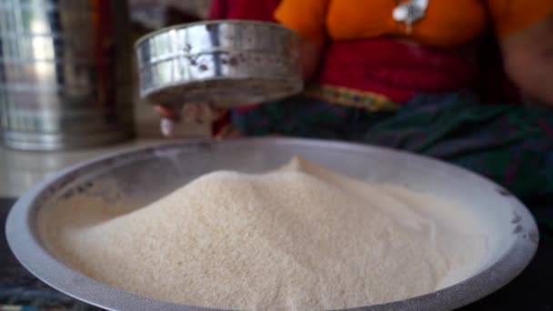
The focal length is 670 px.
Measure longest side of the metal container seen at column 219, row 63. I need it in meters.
0.205
